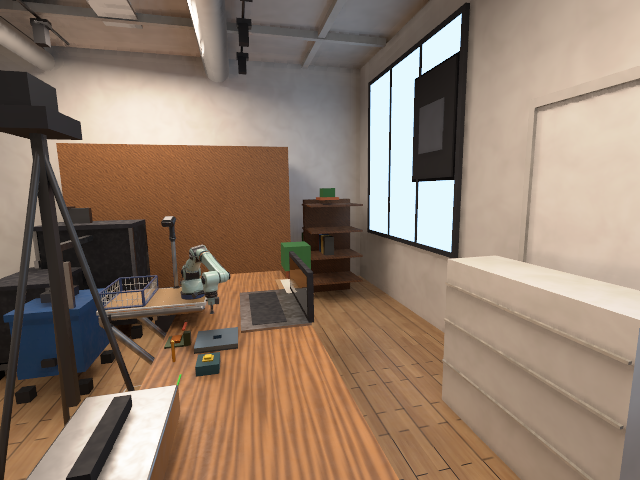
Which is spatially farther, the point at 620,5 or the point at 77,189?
the point at 77,189

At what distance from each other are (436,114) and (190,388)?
368.4 cm

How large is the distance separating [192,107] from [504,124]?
4.837 metres

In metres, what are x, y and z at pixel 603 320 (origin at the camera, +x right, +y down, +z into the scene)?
(1.283, 0.364, 1.509)

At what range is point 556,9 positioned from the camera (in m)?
2.486

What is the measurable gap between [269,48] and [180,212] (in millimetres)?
2970

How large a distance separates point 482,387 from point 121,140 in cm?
605.5

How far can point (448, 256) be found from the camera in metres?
3.806

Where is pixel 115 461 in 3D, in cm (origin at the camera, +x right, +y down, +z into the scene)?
(-63.7, 69.0, 103.8)

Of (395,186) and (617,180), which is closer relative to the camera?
(617,180)

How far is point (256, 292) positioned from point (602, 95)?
2.971m

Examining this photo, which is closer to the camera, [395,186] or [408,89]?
[408,89]

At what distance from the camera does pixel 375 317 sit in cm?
460.4

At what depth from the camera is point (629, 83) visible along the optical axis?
1.968 m

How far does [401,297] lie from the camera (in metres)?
5.126

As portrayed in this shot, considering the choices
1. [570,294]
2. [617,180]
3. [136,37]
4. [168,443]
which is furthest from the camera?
[136,37]

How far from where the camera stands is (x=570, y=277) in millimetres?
2028

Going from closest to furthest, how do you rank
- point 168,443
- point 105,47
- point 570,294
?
point 168,443, point 570,294, point 105,47

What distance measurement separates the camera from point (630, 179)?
1987mm

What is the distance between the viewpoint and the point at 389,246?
5447 mm

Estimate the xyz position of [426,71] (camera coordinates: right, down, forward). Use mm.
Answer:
(1305, -2065, 4085)

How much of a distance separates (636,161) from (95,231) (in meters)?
4.799

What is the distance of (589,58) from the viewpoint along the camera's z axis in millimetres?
2275
